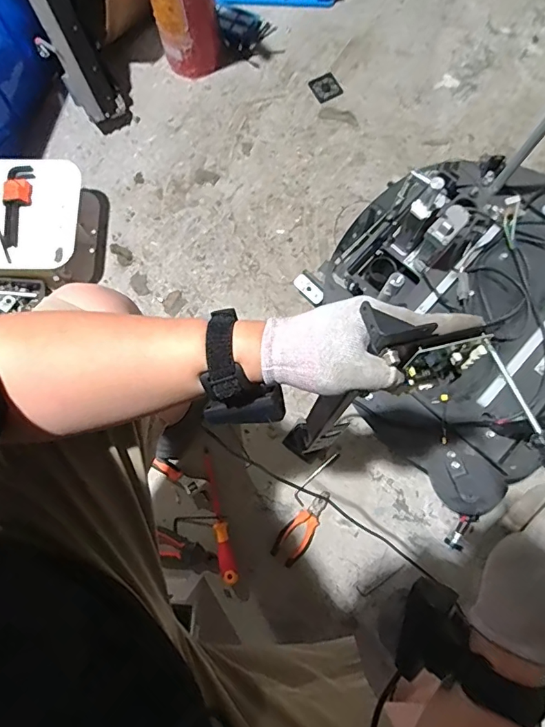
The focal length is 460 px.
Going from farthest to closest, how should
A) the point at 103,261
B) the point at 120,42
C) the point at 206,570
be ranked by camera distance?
the point at 120,42
the point at 103,261
the point at 206,570

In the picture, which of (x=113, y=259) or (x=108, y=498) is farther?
(x=113, y=259)

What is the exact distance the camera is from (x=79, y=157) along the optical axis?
3.501 feet

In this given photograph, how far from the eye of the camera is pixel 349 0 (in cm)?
116.5

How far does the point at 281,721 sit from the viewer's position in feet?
1.456

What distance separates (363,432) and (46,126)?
1.032 metres

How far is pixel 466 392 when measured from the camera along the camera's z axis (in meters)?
0.792

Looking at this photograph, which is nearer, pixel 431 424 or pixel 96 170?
pixel 431 424

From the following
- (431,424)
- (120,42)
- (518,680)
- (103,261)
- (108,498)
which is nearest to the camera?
(518,680)

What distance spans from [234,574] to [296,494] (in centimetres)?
18.6

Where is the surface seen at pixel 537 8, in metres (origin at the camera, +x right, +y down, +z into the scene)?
(0.654, -0.876, 1.135)

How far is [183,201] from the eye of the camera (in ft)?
3.439

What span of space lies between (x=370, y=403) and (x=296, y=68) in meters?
0.860

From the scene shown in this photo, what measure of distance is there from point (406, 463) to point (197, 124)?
0.904 meters

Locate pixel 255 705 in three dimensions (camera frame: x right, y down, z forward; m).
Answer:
(-0.017, 0.340, 0.457)

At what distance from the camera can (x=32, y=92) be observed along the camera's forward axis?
109.2cm

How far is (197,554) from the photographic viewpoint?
0.867 metres

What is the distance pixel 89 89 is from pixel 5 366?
0.946m

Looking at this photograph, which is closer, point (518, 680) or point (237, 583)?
point (518, 680)

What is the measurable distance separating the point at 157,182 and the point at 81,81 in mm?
262

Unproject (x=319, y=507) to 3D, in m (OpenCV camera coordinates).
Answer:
(0.092, 0.279, 0.891)

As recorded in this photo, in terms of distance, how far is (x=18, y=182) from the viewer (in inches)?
36.45

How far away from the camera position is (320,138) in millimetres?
1077
